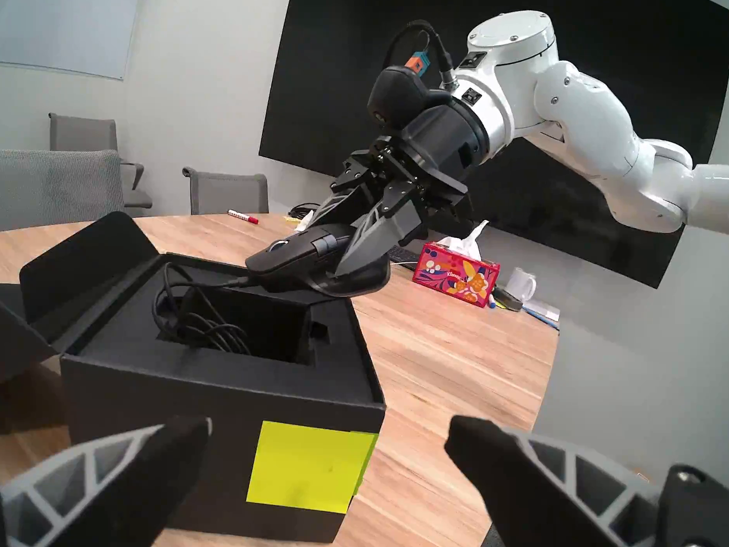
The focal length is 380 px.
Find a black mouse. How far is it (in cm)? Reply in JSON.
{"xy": [300, 262], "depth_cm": 28.3}
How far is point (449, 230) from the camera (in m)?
1.368
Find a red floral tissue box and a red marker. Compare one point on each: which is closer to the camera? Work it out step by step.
Red floral tissue box: pixel (455, 274), depth ≈ 109.8 cm
Red marker: pixel (245, 216), depth ≈ 134.6 cm
Depths: 109.8 < 134.6
Answer: red floral tissue box
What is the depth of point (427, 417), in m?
0.523
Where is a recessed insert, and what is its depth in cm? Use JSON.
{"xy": [279, 326], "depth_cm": 40.1}
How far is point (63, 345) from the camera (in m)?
0.223
